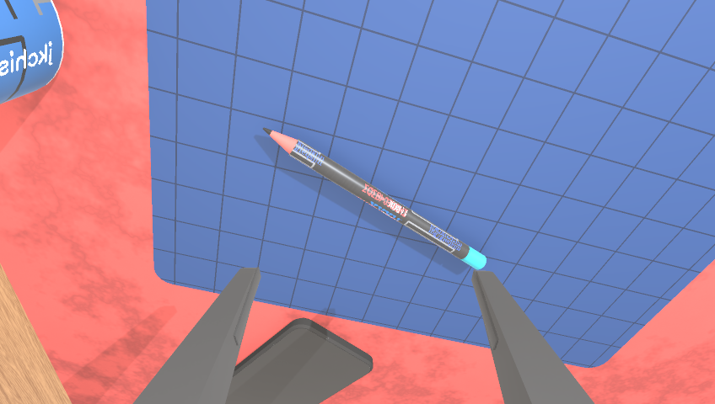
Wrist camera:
Say the depth of the pen seen at (x=377, y=199).
A: 53.3 centimeters
B: 18.4 centimeters
C: 26.3 centimeters
D: 37.4 centimeters
B
Say the depth of the phone seen at (x=298, y=367).
A: 17.9 centimeters
B: 26.1 centimeters
B
Say the depth of the surface at (x=273, y=149).
A: 12.9 centimeters
B: 18.0 centimeters
C: 25.3 centimeters
D: 35.5 centimeters
B
Say the depth of the surface at (x=526, y=93).
A: 16.3 centimeters
B: 8.2 centimeters
C: 4.2 centimeters
A
Say the depth of the surface at (x=519, y=279).
A: 22.2 centimeters
B: 33.6 centimeters
C: 9.8 centimeters
D: 14.7 centimeters
A
